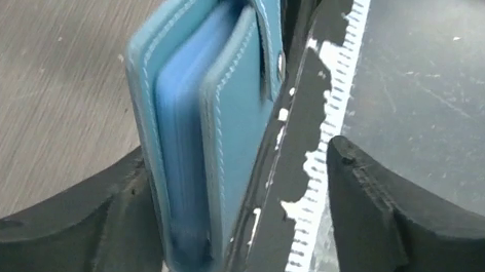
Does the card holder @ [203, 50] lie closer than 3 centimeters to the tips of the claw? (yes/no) no
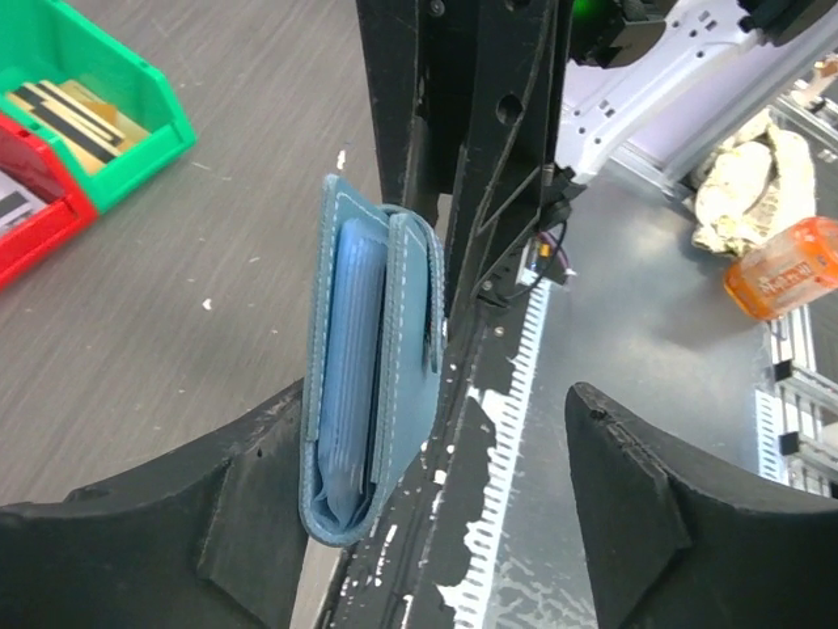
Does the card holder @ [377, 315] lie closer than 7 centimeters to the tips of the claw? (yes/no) yes
